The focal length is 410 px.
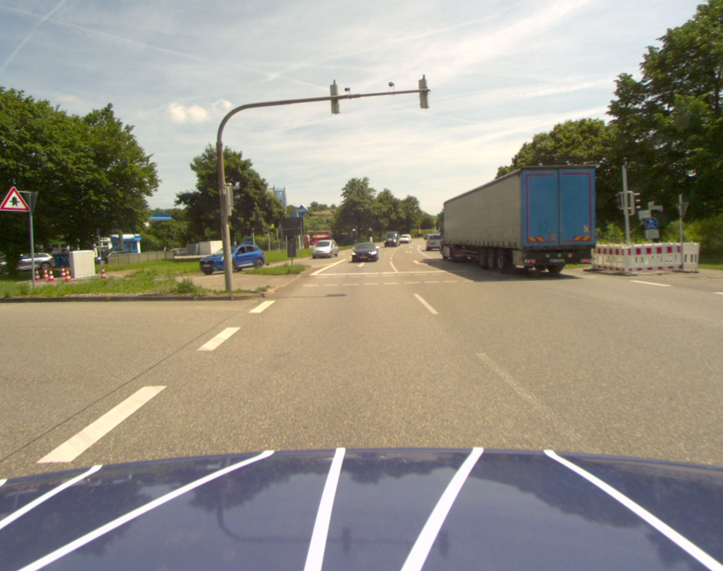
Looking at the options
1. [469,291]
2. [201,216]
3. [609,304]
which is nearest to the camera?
[609,304]

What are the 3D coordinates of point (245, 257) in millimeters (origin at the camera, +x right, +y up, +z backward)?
(-7043, 1733, -23873)

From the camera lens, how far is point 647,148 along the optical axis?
893 inches

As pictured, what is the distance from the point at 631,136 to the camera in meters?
23.3

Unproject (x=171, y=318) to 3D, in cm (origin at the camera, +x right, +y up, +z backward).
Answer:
(-432, -73, -904)

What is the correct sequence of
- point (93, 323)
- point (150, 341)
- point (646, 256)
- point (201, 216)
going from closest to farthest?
point (150, 341)
point (93, 323)
point (646, 256)
point (201, 216)

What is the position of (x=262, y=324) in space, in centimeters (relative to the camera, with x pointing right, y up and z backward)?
(-201, -77, -817)

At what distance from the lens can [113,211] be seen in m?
26.7

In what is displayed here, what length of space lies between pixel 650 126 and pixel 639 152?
173 cm

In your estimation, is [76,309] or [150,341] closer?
[150,341]

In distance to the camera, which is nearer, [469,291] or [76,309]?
[76,309]

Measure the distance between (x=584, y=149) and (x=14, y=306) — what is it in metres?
31.9

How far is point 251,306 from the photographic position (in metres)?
10.5

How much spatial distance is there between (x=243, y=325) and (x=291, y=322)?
0.97 m

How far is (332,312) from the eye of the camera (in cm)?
963

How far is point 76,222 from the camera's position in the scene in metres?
26.0

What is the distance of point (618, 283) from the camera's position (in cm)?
1389

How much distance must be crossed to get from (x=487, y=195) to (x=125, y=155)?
74.5 feet

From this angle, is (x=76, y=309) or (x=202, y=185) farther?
(x=202, y=185)

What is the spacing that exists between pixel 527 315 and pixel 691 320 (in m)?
2.85

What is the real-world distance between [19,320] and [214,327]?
5287 millimetres

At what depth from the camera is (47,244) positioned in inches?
977

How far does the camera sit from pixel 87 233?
27071mm
